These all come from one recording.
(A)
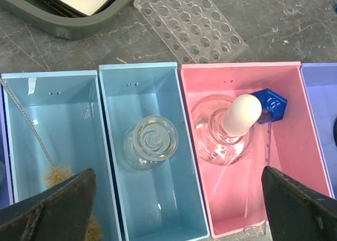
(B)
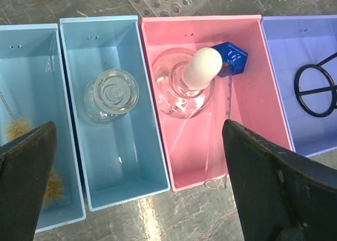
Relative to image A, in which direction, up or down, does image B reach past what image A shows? Down.
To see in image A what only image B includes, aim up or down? Down.
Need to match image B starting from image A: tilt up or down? Down.
